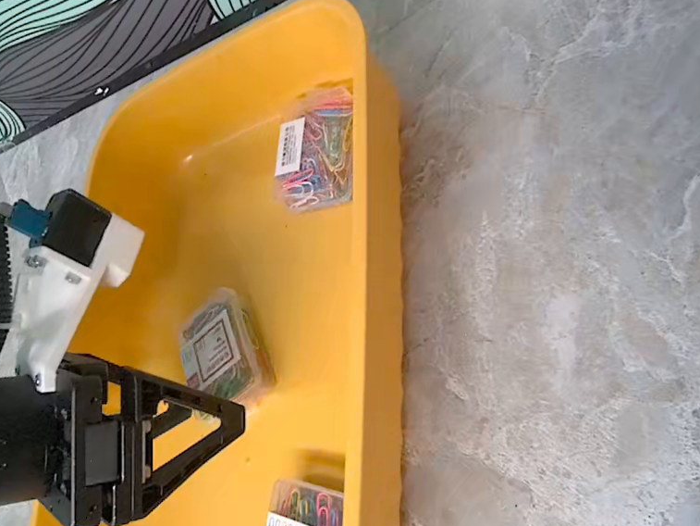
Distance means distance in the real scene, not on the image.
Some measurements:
* **pixel (697, 180) → pixel (243, 475) length:** 279 millimeters
* **pixel (455, 127) → pixel (152, 32) length:** 364 millimeters
* **pixel (297, 195) → pixel (284, 248) length:** 34 millimeters
